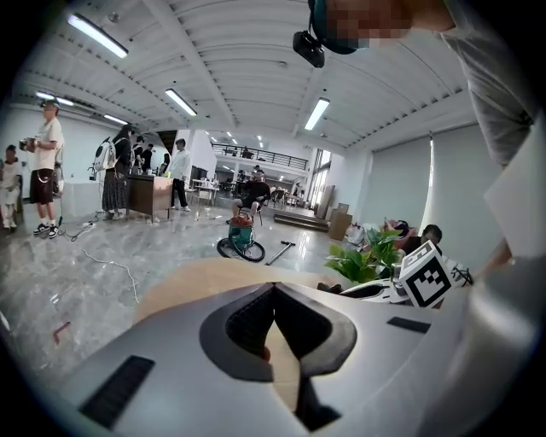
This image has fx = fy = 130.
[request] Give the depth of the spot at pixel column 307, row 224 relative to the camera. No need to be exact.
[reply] about 13 ft
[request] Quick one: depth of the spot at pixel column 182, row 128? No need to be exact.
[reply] about 12 ft
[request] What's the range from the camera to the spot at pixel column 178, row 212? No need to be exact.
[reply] about 9 ft
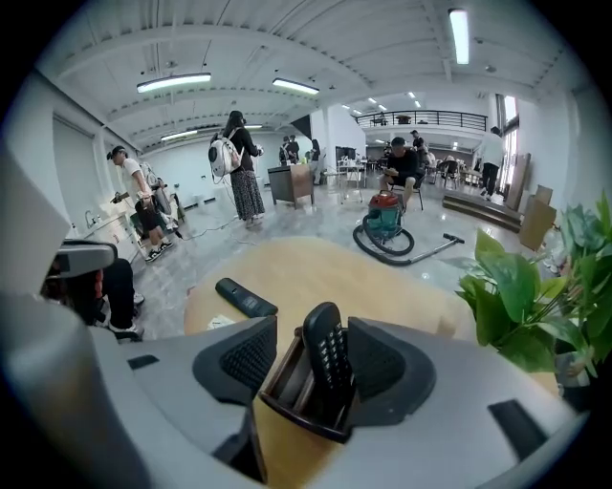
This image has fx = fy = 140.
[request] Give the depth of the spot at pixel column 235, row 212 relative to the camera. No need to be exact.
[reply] about 10 ft
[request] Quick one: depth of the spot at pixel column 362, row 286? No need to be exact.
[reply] about 1 ft
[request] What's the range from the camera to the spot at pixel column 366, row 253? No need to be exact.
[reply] about 4 ft
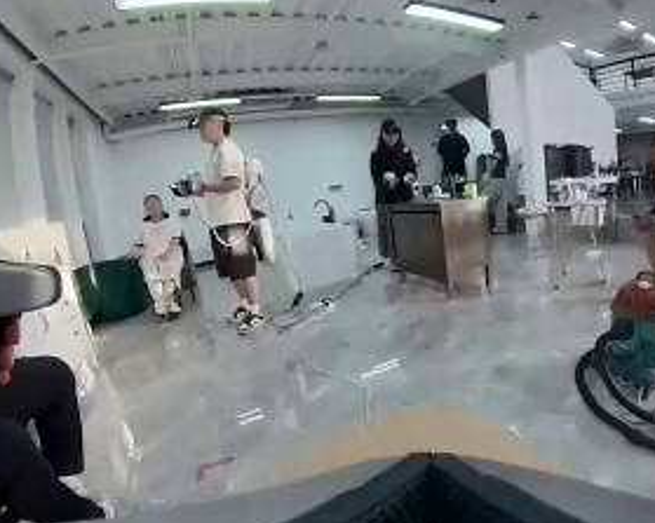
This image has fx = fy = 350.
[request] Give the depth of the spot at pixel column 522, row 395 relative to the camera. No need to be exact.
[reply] about 4 ft
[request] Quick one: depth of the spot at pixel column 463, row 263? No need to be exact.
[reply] about 8 ft
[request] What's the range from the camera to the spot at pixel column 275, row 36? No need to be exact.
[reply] about 13 ft
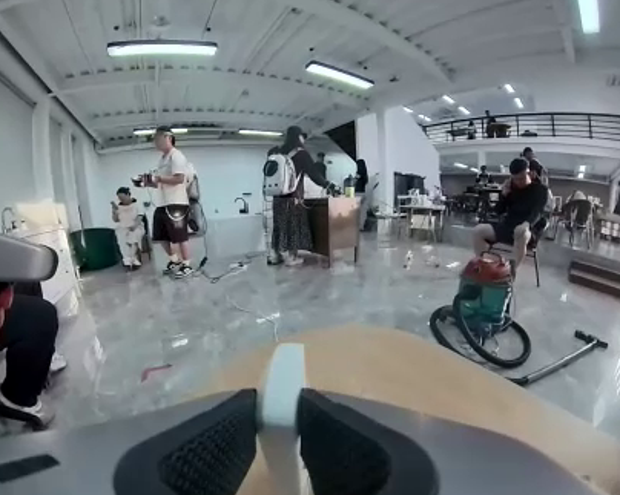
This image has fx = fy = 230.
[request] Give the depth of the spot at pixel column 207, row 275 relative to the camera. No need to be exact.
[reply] about 8 ft
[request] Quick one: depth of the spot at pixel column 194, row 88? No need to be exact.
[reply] about 11 ft
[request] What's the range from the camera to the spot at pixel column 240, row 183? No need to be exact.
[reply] about 18 ft
